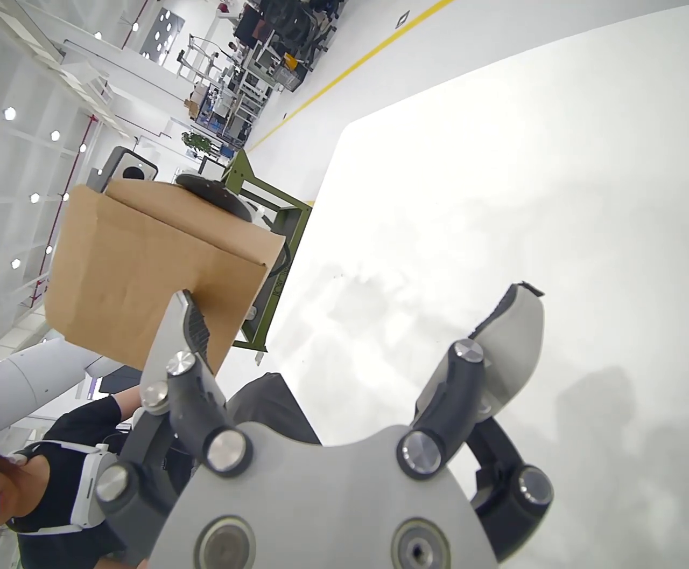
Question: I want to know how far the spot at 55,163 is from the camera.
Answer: About 460.3cm.

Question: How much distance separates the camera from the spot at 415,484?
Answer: About 5.2cm.

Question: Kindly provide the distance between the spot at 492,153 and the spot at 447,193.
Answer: About 6.7cm.

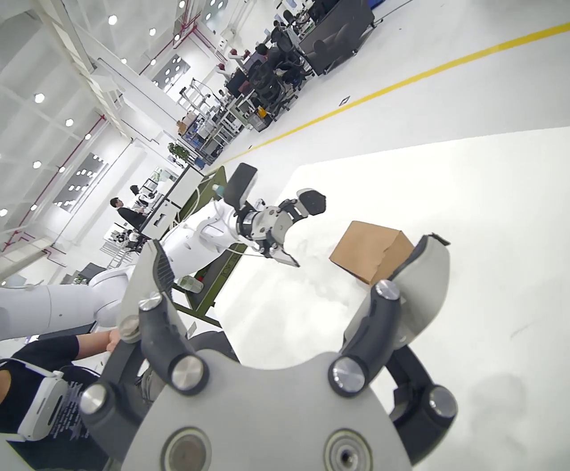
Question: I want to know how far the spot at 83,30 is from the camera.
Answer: About 340.0cm.

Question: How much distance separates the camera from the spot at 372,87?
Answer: About 210.8cm.

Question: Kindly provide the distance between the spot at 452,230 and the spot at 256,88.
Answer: About 437.3cm.

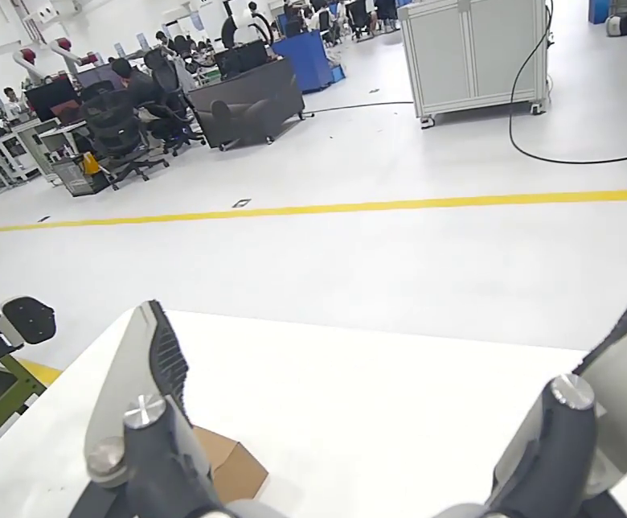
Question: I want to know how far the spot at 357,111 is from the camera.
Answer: About 410.0cm.

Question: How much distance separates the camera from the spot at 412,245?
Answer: About 183.6cm.

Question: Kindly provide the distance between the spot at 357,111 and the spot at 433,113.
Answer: About 126.9cm.

